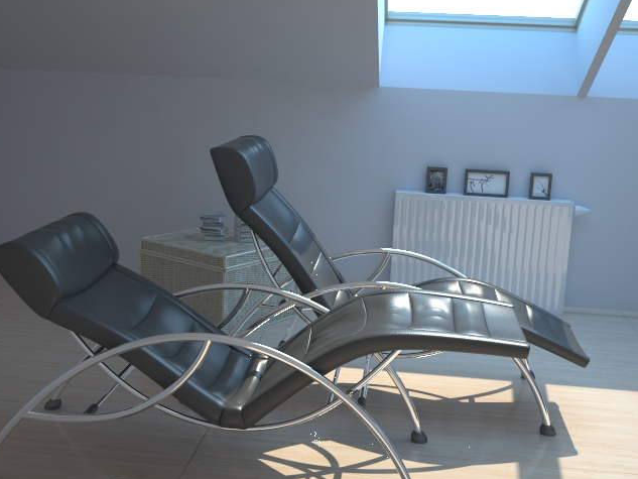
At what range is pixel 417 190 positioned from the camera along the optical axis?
246 inches

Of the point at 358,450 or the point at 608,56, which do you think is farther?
the point at 608,56

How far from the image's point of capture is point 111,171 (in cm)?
647

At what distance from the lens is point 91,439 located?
12.8ft

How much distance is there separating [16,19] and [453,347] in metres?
3.91

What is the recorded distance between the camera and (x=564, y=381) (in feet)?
16.1

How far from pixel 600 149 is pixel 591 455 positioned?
270 cm

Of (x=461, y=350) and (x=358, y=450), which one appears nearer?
(x=461, y=350)

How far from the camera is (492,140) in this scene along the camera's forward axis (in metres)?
6.13

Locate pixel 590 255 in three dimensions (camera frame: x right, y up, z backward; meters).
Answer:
(1.88, -0.11, -6.21)

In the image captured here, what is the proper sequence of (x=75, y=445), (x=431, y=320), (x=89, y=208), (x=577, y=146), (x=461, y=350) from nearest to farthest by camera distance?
(x=461, y=350) < (x=431, y=320) < (x=75, y=445) < (x=577, y=146) < (x=89, y=208)

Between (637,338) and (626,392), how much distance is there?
42.8 inches

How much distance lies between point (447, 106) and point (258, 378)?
3010 mm

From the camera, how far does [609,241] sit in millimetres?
6181

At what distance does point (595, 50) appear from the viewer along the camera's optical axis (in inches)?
216

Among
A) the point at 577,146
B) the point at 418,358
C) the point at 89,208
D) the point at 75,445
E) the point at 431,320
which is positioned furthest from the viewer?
the point at 89,208

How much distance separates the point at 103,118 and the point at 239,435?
319cm

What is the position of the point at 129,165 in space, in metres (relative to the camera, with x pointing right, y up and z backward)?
(-1.37, 0.53, -6.45)

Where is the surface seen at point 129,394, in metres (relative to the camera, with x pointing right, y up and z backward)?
(-0.94, -0.77, -4.41)

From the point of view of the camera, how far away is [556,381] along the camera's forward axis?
4893 millimetres

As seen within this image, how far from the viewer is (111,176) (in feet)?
21.2

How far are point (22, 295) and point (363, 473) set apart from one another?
5.04 feet

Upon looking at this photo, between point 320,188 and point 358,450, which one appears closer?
point 358,450
